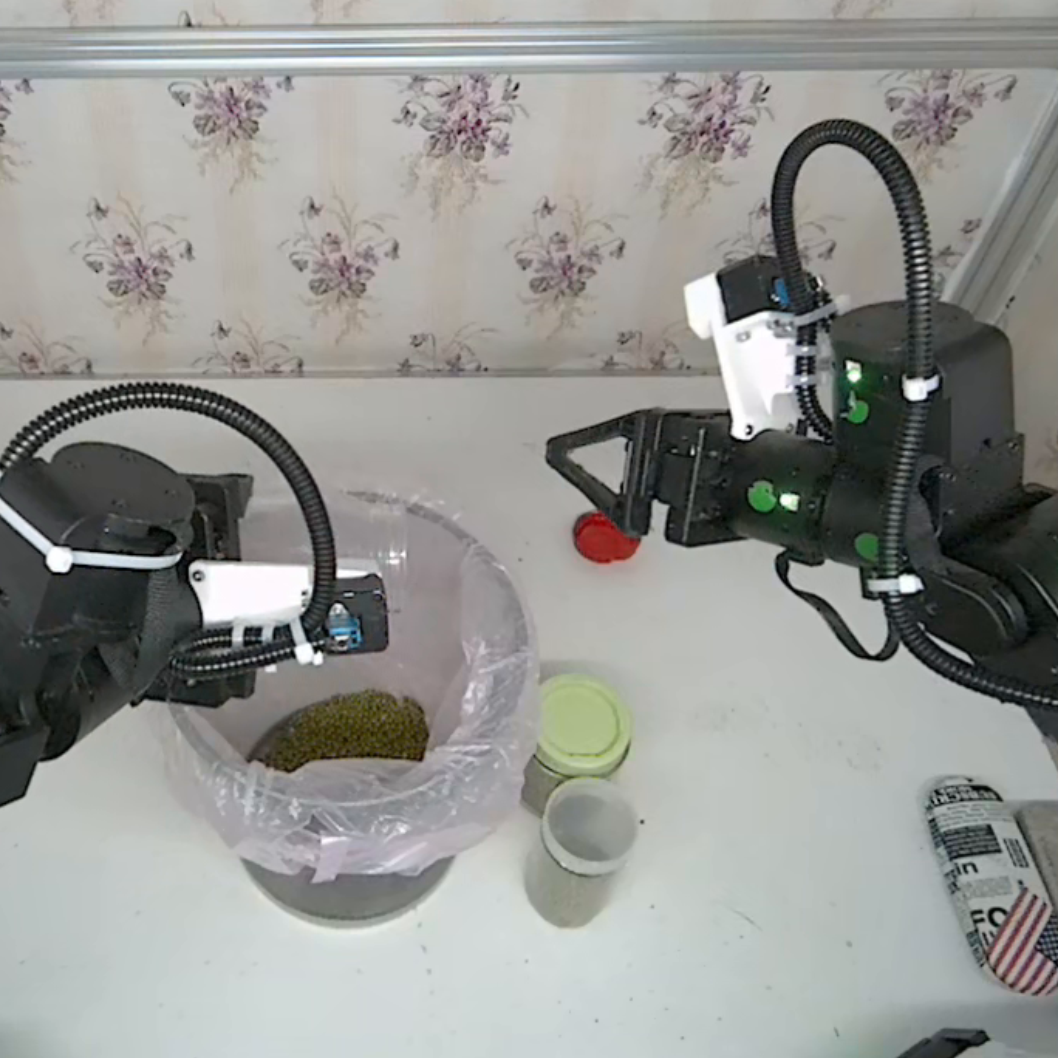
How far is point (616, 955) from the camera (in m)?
0.848
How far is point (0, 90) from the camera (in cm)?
102.2
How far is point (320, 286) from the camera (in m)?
1.200
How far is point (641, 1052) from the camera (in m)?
0.819
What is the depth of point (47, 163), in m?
1.081
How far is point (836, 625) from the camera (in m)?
0.543
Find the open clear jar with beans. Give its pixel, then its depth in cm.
(569, 874), 78.6 cm
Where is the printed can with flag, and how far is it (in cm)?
(990, 874), 85.2 cm
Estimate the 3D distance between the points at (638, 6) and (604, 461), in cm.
43.1
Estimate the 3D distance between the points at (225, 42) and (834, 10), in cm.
53.0
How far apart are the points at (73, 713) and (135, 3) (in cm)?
72.8
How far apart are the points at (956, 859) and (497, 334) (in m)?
0.664
